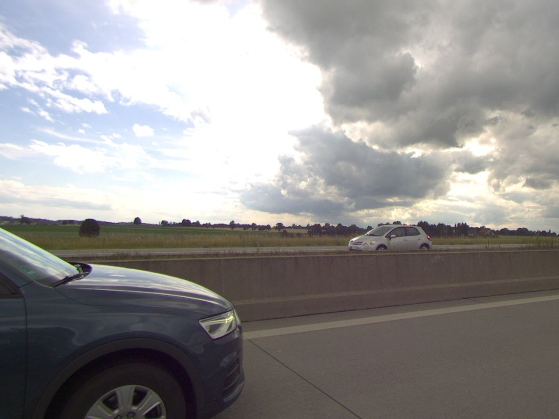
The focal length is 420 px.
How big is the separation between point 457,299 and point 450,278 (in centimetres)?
54

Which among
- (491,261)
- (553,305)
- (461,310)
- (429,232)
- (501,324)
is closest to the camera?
(501,324)

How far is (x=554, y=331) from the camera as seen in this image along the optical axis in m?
5.41

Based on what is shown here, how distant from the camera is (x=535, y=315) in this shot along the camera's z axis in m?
6.42

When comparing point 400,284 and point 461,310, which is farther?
point 400,284

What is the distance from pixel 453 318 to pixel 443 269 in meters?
2.01

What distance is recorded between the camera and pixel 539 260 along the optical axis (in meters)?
9.51

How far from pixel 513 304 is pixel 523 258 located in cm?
248

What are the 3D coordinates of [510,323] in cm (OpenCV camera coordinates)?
(354, 164, 591)

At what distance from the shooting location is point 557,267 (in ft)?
32.1

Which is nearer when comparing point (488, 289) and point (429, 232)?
point (488, 289)

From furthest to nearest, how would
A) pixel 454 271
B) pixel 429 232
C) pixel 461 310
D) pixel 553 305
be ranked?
pixel 429 232, pixel 454 271, pixel 553 305, pixel 461 310

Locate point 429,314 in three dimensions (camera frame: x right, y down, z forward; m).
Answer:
(2.51, 1.62, 6.51)

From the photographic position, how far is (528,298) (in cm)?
780

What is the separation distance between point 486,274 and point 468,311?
242 cm

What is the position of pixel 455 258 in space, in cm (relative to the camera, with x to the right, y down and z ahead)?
(376, 97, 830)

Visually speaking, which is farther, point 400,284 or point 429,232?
point 429,232

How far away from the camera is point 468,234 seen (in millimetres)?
40292

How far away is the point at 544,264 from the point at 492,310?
3977 millimetres

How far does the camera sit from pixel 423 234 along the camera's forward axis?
19448mm

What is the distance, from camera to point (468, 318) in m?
6.18

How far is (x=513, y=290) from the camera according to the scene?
8690 mm

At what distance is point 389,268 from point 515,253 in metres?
3.76
